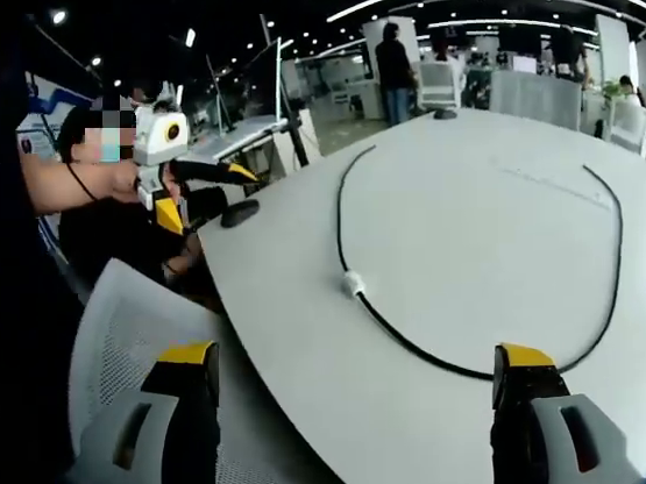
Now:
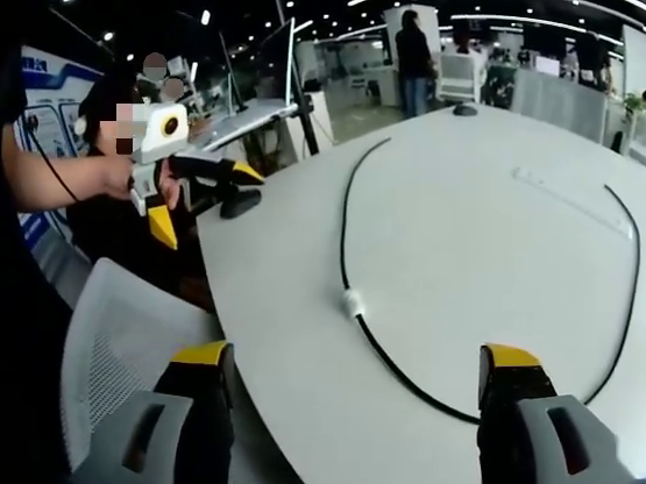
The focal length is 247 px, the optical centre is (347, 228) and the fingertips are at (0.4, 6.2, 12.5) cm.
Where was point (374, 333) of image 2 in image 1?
[374, 306]
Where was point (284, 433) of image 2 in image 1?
[299, 413]
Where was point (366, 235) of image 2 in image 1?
[360, 228]
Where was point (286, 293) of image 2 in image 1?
[290, 284]
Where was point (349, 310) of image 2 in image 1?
[350, 290]
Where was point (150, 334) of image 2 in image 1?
[161, 332]
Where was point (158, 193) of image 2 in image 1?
[164, 189]
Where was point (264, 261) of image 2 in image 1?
[267, 259]
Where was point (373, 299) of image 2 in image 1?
[371, 279]
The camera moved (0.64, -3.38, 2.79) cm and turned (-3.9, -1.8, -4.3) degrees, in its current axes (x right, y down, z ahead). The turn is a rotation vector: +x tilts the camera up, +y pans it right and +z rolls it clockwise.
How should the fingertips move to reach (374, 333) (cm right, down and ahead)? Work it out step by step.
Match in image 1: (374, 306)
Lens distortion: small
Without the rotation = (374, 306) rotated by (3.9, 1.8, 4.3) degrees = (376, 290)
Shift in y = 290 - 333 = -43 px
Pixels from centre = 290 - 228 = 62 px
Depth = (focal length * move down - pixels from centre * move ahead) / shift = (247 * (-3.38) - 62 * 2.79) / (-43) = (-834.86 - 172.98) / (-43) = -1007.84 / (-43) = 23.4 cm
Right of the camera: about 2.7 cm
Down from the camera: about 10.7 cm
From the fingertips = (right, down, depth) - fingertips = (2.7, 10.7, 23.4) - (0.4, 6.2, 12.5) = (2.3, 4.5, 10.9) cm
Would closing now pinch that exact spot? no
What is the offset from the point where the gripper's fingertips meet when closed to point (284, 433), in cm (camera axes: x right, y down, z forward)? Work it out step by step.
Match in image 1: (299, 413)
Lens distortion: too large to triangulate
Depth: about 16.3 cm
Right of the camera: about -5.9 cm
Down from the camera: about 18.9 cm
From the fingertips = (right, down, depth) - fingertips = (-5.9, 18.9, 16.3) - (0.4, 6.2, 12.5) = (-6.3, 12.7, 3.8) cm
Would closing now pinch that exact spot? no
